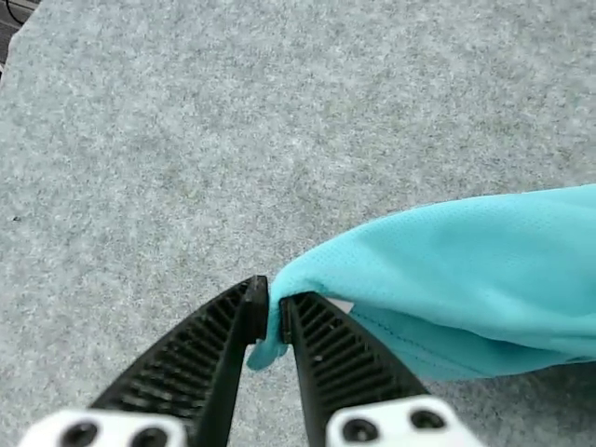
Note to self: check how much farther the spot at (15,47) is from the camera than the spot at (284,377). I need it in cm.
approximately 12 cm
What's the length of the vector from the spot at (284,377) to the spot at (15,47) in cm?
approximately 32 cm
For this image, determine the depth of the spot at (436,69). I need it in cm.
approximately 21 cm
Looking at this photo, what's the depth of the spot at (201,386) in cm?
approximately 9 cm
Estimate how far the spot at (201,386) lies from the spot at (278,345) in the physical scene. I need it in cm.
approximately 4 cm
